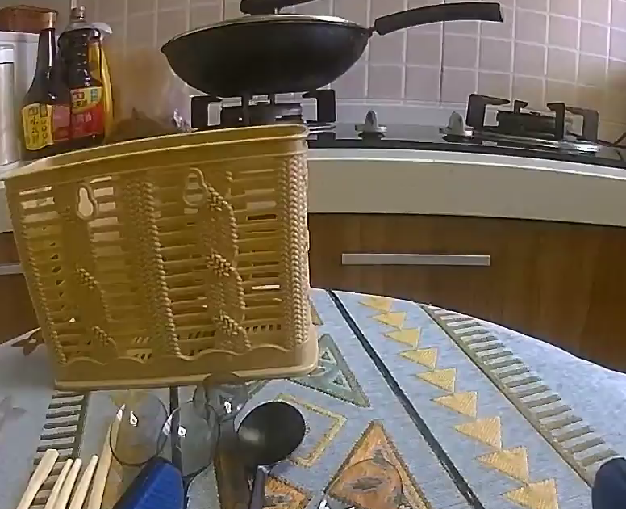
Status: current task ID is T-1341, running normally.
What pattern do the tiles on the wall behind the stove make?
A grid of squares
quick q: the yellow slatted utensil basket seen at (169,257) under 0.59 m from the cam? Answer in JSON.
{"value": true}
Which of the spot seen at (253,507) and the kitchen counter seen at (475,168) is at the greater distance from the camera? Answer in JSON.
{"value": "kitchen counter"}
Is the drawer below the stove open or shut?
The drawer below the stove is shut.
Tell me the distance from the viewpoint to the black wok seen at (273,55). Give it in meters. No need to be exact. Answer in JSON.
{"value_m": 0.61}
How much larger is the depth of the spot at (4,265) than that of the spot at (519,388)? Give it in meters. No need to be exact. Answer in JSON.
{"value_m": 0.23}
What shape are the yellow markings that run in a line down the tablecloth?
Triangles
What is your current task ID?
My current task ID is T-1341.
